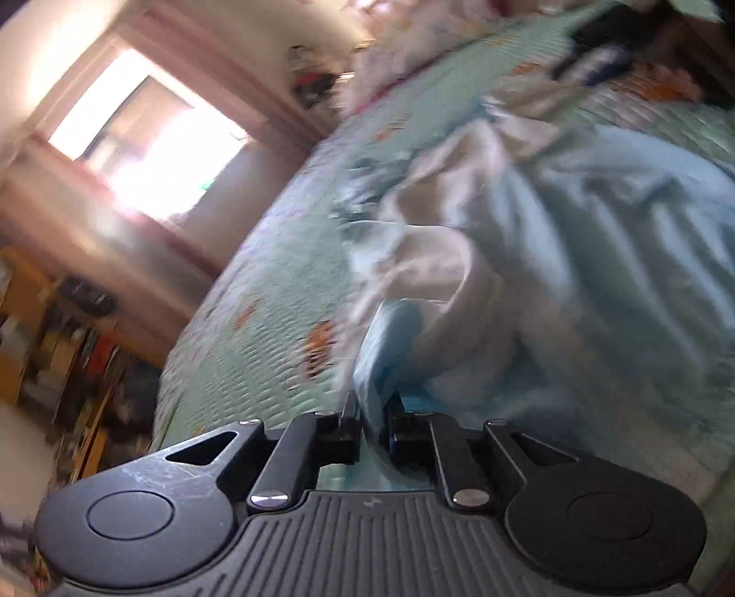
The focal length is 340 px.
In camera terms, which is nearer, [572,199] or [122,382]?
[572,199]

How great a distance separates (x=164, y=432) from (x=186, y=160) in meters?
2.51

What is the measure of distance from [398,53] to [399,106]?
1.520 ft

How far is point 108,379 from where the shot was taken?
1686 mm

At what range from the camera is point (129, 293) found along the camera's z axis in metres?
1.88

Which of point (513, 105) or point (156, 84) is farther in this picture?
point (156, 84)

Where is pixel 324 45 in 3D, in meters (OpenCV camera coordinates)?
(-0.359, -2.041, 1.961)

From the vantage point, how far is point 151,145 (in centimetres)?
231.0

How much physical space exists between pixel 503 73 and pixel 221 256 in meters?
2.22

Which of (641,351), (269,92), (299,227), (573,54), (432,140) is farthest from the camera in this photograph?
(269,92)

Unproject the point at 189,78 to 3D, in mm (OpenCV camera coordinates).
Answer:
(-1339, -1747, 1786)

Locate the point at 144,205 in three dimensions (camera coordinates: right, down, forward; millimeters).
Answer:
(-1586, -775, 1913)

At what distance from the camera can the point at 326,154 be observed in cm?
131.7

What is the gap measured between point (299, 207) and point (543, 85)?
2.673 ft

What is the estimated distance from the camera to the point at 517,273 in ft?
0.73

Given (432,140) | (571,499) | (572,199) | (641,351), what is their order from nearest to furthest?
(571,499) → (641,351) → (572,199) → (432,140)

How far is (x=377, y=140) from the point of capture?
80.8 cm

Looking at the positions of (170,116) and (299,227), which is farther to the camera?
(170,116)

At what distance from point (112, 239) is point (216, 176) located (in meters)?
0.88

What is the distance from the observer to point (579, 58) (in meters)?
0.32

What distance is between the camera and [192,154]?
239.3 centimetres

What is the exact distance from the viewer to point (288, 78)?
210.9 centimetres

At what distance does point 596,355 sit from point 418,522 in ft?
0.50
